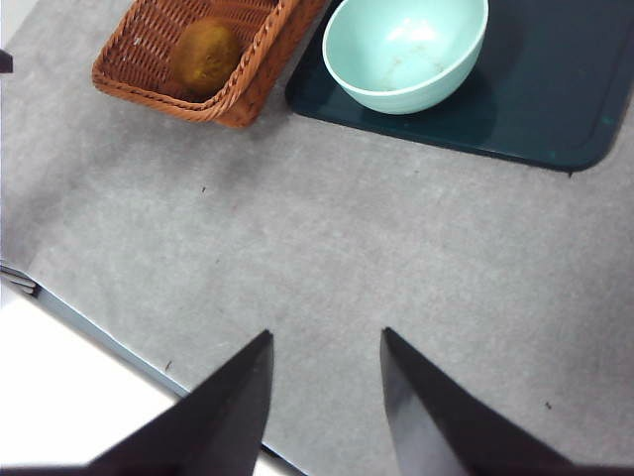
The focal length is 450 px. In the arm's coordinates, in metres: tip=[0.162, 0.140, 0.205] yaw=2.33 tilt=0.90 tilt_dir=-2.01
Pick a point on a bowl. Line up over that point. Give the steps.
Bowl: pixel (399, 55)
Where the gripper would land: (449, 406)
Error right in the picture: about -0.008 m
Error up in the picture: about 0.279 m
Picture right, in the arm's axes = (cos(yaw), sin(yaw)) = (cos(2.33), sin(2.33)) = (-0.688, 0.725)
Picture up, in the arm's axes = (-sin(yaw), cos(yaw)) = (-0.725, -0.688)
Move = error right * picture right + error up * picture up = -0.008 * (-0.688, 0.725) + 0.279 * (-0.725, -0.688) = (-0.197, -0.198) m
New position = tip + move = (0.162, 0.140) + (-0.197, -0.198) = (-0.035, -0.058) m
Distance to move = sqrt((-0.197)^2 + (-0.198)^2) = 0.279 m
Lined up already (within 0.02 m)? 0.279 >= 0.02, so no
